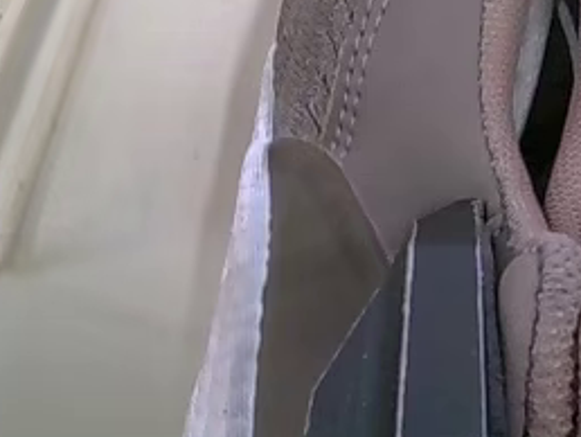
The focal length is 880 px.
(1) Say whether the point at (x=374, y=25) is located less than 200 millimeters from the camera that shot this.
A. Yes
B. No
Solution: A
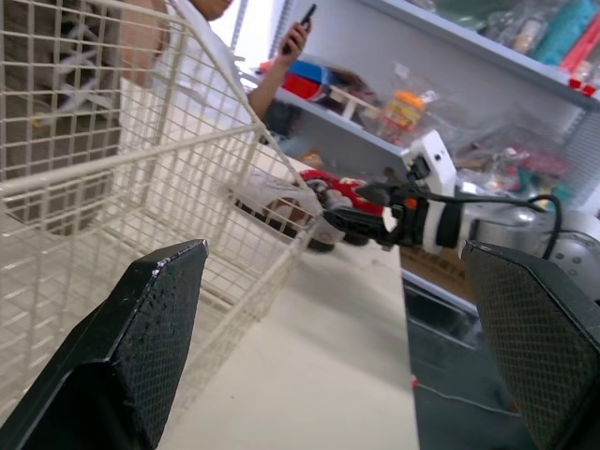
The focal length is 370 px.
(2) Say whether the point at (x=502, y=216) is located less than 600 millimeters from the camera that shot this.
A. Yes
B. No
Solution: A
